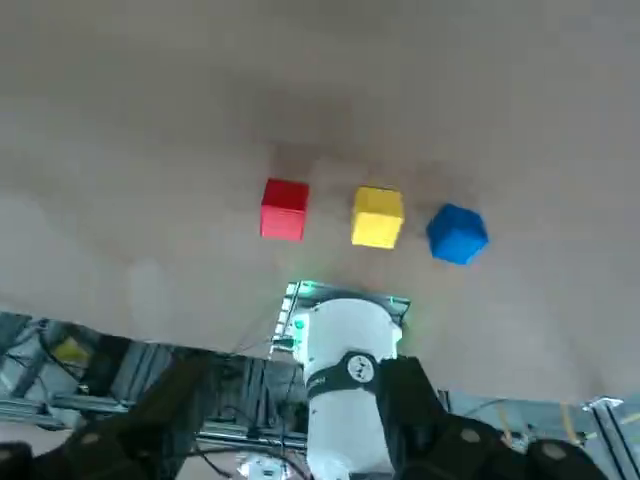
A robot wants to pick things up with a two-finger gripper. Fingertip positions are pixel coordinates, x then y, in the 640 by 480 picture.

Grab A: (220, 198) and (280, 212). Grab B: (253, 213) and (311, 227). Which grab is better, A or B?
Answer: B

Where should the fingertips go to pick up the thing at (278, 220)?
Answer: [[254, 203], [314, 211]]

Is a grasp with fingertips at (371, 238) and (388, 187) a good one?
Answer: Yes

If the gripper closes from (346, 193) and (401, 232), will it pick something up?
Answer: Yes

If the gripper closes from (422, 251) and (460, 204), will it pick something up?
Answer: Yes

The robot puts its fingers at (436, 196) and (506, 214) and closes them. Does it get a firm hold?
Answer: No

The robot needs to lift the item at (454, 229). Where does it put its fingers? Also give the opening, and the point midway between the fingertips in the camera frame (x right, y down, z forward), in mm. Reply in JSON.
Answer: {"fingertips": [[419, 243], [493, 224]], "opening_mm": 87, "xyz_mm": [158, -12, 462]}

